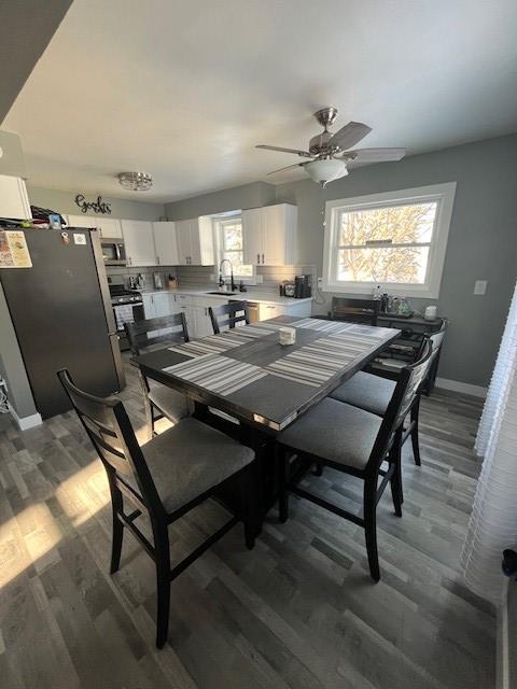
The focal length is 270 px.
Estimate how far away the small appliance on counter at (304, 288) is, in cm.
377.0
